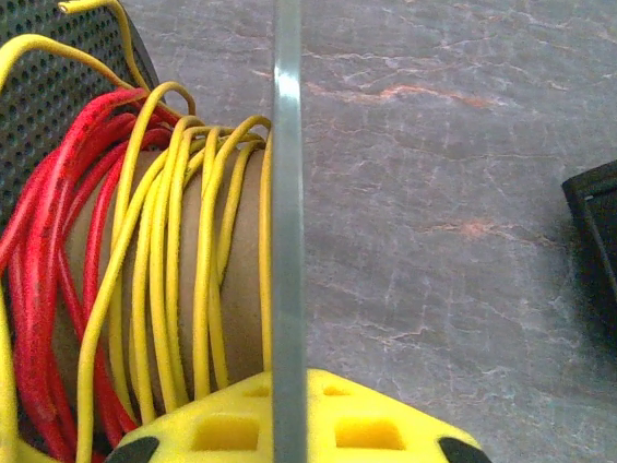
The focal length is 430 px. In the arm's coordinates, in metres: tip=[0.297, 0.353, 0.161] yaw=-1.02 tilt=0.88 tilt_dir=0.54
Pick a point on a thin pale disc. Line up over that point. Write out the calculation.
Thin pale disc: pixel (288, 190)
Where the gripper would land: (298, 390)
Gap right in the picture ≈ -0.002 m
Gap up in the picture ≈ 0.021 m
Picture right, in the arm's axes = (cos(yaw), sin(yaw)) = (cos(-1.02), sin(-1.02)) = (0.523, -0.852)
Picture up, in the arm's axes = (-sin(yaw), cos(yaw)) = (0.852, 0.523)
Move = gap right × picture right + gap up × picture up = -0.002 × (0.523, -0.852) + 0.021 × (0.852, 0.523) = (0.017, 0.013) m
Target = tip + move = (0.297, 0.353) + (0.017, 0.013) = (0.314, 0.366) m
Length of the move = √(0.017² + 0.013²) = 0.021 m
Already lined up (within 0.02 m)? 0.021 ≥ 0.02, so no
